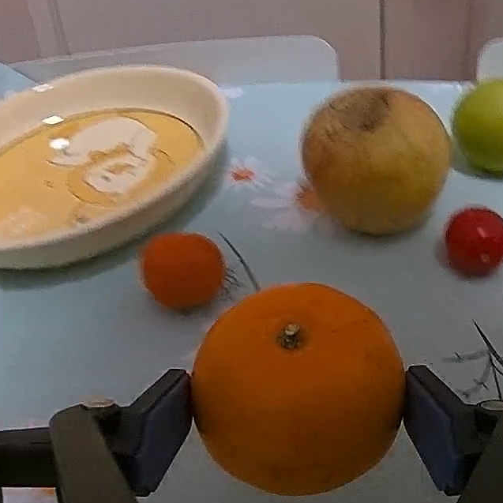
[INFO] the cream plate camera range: 35.8cm
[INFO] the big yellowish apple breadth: 6.9cm
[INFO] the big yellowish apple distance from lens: 25.7cm
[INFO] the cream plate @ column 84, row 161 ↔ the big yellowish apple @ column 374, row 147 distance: 19.8cm
